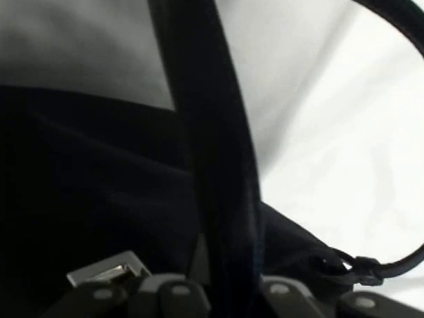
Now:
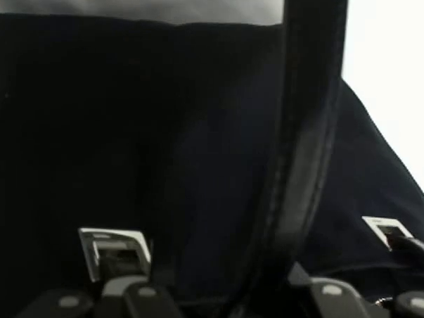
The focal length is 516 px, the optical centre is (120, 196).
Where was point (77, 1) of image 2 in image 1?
out of view
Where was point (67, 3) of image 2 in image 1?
out of view
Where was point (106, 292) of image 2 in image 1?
on the gripper
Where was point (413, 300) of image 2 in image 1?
on the gripper
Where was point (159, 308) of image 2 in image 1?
on the gripper
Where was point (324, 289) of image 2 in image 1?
on the gripper
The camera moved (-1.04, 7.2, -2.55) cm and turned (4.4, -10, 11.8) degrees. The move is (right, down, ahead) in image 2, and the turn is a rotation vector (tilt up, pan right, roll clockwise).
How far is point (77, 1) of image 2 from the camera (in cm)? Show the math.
Match in image 1: out of view, so can't triangulate
Depth by eye ≈ 31.9 cm
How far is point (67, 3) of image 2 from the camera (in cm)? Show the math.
Match in image 1: out of view, so can't triangulate
Depth by eye ≈ 31.8 cm
